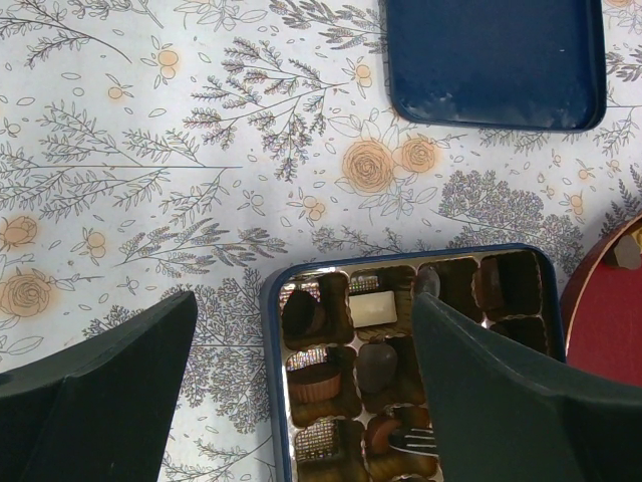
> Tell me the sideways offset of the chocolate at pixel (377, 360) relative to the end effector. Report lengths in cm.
right: 4.6 centimeters
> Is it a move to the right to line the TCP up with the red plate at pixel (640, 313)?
yes
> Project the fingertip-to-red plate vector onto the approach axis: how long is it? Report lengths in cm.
10.0 centimeters
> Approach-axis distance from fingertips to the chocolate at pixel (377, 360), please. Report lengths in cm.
4.1 centimeters
